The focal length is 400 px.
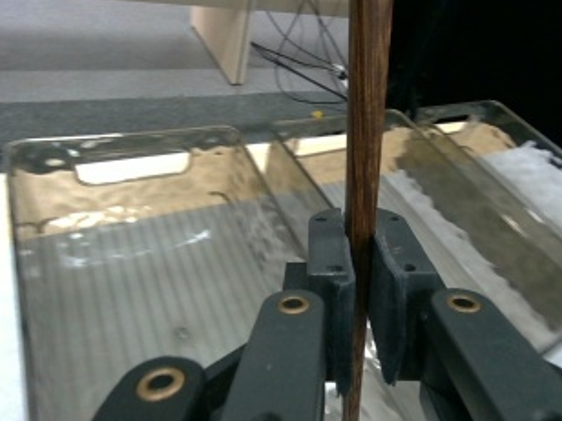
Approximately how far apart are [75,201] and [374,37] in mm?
309

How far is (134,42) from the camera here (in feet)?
5.992

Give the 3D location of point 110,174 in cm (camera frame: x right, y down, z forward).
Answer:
(-13.0, -2.8, 31.9)

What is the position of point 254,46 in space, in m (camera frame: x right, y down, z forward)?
(-0.123, -0.796, 1.945)

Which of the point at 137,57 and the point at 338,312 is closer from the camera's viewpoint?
the point at 338,312

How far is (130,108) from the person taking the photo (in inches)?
59.04

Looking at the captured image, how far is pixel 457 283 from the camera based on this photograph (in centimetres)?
35.5

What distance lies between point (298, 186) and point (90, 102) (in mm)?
1387

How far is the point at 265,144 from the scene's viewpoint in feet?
1.172

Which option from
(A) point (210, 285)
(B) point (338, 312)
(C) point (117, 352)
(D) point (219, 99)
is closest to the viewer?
(B) point (338, 312)

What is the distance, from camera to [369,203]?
3.52 inches

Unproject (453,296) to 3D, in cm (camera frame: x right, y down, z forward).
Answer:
(3.1, 1.5, 6.7)

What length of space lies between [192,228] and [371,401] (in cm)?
19.6

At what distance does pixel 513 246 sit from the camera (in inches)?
12.66

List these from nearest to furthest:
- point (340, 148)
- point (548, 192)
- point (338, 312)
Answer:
point (338, 312), point (340, 148), point (548, 192)

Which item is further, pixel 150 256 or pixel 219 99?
pixel 219 99

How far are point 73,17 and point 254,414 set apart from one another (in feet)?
7.308

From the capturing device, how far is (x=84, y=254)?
12.13 inches

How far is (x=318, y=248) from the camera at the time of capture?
8.9cm

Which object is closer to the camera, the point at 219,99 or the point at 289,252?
the point at 289,252

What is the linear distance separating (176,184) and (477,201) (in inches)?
10.58

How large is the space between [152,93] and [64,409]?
59.42 inches

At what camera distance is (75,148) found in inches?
11.44
